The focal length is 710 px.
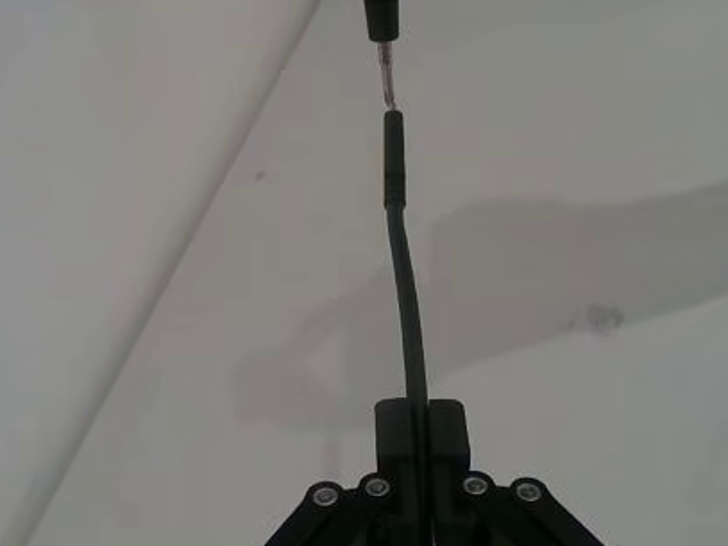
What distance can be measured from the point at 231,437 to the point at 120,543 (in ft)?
0.273

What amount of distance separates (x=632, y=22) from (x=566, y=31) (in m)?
0.050

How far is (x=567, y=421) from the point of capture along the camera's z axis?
336mm

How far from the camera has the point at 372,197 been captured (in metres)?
0.505

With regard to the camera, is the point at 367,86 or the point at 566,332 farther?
the point at 367,86

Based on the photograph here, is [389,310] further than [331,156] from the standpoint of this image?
No

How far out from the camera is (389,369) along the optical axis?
1.304ft

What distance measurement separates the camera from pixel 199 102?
0.583 metres

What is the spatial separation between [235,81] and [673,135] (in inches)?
14.24

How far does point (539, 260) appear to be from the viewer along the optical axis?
16.26 inches

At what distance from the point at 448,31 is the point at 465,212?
0.234 metres

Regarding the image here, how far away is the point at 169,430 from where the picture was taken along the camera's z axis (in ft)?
1.393

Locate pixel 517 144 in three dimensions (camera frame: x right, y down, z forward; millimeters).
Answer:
(107, -89, 492)

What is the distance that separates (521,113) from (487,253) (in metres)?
0.138

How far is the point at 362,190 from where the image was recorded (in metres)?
0.515

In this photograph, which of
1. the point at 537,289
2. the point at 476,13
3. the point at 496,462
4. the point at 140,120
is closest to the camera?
the point at 496,462

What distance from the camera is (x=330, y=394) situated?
40.0cm

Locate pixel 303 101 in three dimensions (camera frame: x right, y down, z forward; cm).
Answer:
(-5.2, -14.6, 62.1)

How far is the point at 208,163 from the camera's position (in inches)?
23.41

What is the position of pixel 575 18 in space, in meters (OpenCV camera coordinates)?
(0.171, -0.205, 0.579)

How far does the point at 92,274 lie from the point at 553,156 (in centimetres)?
32.7

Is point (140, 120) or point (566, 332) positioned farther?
point (140, 120)

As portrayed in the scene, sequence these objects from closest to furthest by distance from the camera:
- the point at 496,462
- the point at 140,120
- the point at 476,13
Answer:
the point at 496,462, the point at 140,120, the point at 476,13
